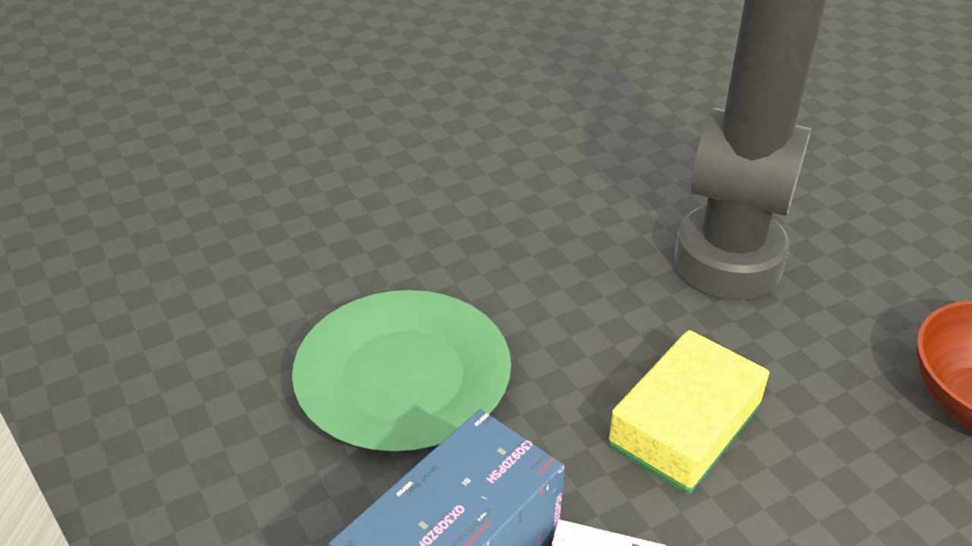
[INFO] the plate @ (400, 369) camera depth: 26.9 in.
[INFO] pixel (743, 170) depth from viewpoint: 26.6 in.
[INFO] the sponge @ (687, 410) depth: 24.1 in.
[INFO] spatial distance the plate @ (400, 369) to the sponge @ (687, 410): 8.0 in.
[INFO] pixel (658, 54) rearward offset from pixel (604, 193): 7.3 in.
[INFO] depth to pixel (639, 125): 36.5 in.
[INFO] viewer distance to pixel (742, 359): 25.4 in.
